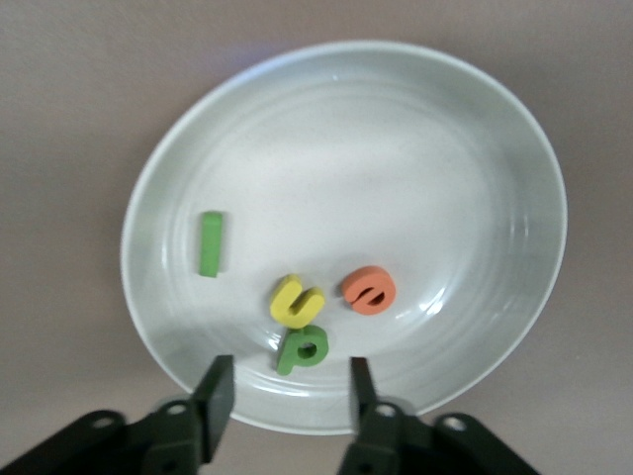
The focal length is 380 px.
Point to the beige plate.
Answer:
(496, 147)

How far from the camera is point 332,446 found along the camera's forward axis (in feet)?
0.848

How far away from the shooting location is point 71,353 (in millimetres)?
200

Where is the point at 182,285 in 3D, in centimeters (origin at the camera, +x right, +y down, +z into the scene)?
(-6.4, 2.2, 18.0)

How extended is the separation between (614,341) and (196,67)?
0.961 feet

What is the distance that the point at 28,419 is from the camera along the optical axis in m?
0.216

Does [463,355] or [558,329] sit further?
[558,329]

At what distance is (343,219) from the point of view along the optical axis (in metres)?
0.181

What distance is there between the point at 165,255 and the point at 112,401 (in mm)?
111

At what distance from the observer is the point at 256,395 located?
0.694 feet

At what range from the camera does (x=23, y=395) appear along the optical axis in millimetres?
208

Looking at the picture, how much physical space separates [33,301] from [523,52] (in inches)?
9.96

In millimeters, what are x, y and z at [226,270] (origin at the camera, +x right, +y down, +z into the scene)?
(-45, 15, 184)

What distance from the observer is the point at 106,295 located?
188 millimetres

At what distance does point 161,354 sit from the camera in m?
0.177

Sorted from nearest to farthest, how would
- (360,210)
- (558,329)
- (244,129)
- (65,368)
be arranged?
(244,129)
(360,210)
(65,368)
(558,329)

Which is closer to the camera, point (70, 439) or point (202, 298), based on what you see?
point (70, 439)
